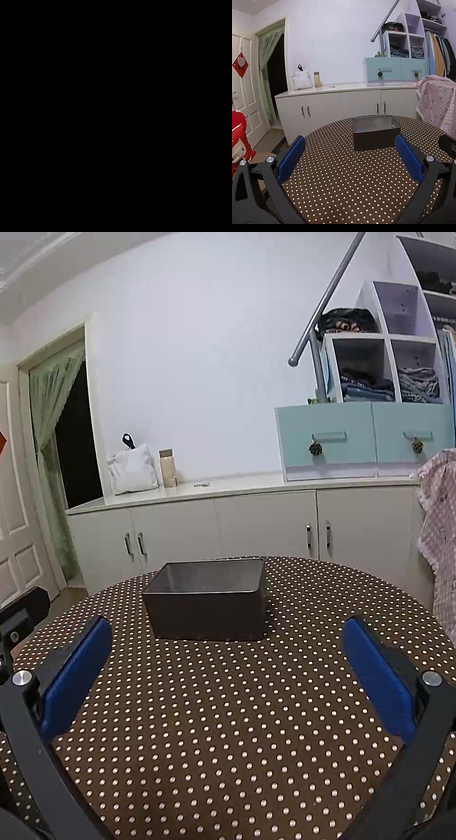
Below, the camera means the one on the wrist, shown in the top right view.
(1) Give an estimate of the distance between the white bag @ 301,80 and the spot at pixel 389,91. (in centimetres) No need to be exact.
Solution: My estimate is 107 centimetres.
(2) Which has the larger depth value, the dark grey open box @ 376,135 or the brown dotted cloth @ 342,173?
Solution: The dark grey open box, it's more distant.
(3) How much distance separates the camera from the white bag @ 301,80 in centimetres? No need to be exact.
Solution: Its depth is about 136 centimetres.
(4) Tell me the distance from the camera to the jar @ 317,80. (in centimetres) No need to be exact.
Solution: Roughly 135 centimetres.
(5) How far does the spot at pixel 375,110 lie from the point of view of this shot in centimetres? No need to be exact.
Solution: I'd say 105 centimetres.
